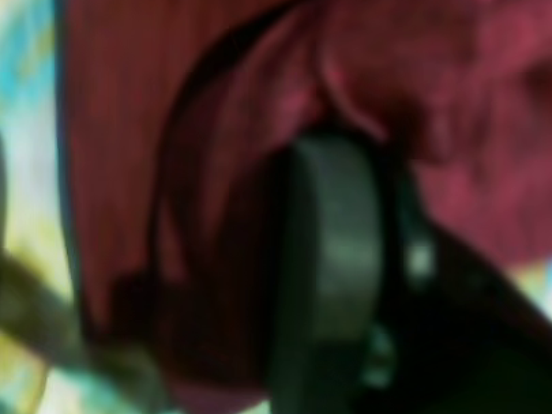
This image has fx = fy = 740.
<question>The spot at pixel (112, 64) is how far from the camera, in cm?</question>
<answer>10.6 centimetres</answer>
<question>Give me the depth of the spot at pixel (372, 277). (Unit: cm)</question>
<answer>8.7 centimetres</answer>
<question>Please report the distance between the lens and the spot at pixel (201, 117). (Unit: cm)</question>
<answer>10.8 centimetres</answer>
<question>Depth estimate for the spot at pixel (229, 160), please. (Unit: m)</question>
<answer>0.107 metres</answer>
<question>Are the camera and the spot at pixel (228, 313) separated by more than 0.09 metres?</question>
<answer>yes</answer>
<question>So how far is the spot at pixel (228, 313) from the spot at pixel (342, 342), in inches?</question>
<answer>1.2 inches</answer>
